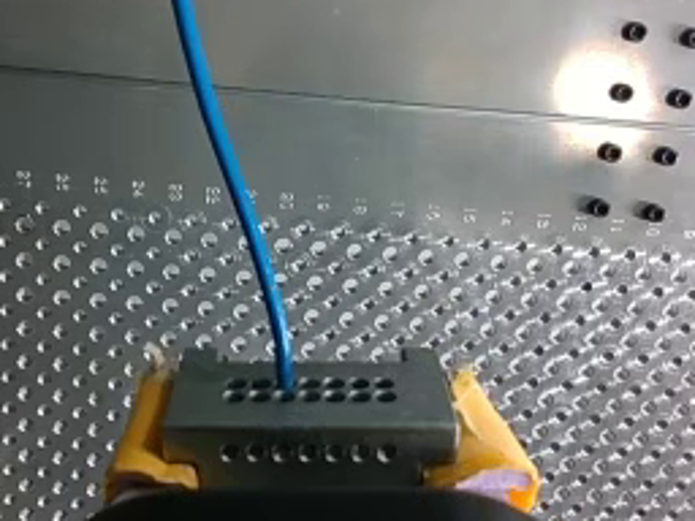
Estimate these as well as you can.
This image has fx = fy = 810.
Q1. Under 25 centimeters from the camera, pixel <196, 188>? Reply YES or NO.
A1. NO

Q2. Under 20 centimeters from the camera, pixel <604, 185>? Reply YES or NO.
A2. NO

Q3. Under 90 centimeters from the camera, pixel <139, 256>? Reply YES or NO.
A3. YES

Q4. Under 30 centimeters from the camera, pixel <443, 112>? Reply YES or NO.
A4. NO

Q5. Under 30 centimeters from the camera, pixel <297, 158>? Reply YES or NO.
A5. NO

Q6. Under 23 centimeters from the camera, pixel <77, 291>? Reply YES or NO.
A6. NO

